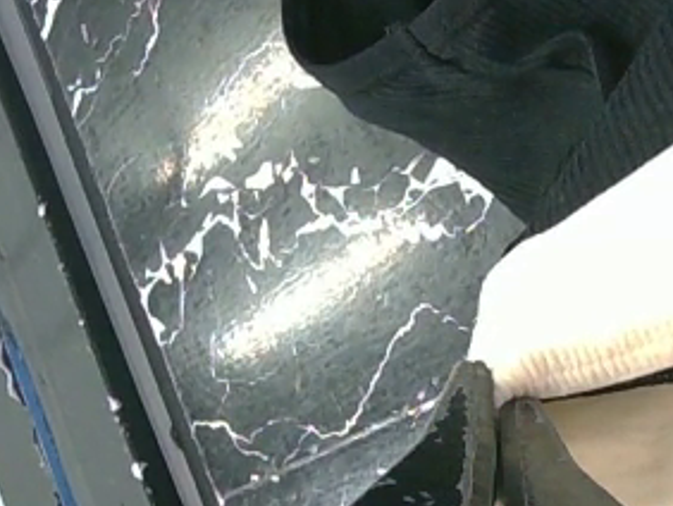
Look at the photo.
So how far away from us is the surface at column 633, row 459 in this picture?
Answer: 15.2cm
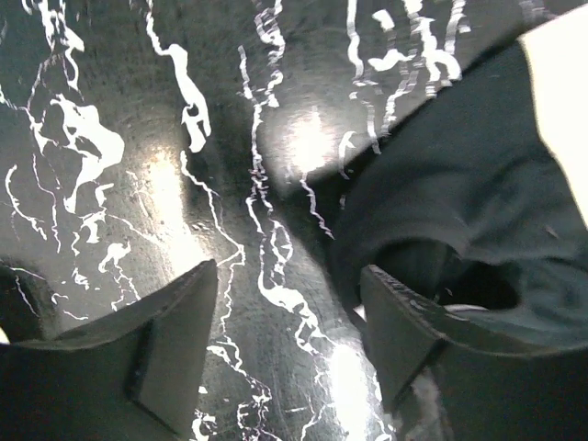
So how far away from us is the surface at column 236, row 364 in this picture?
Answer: 23.9cm
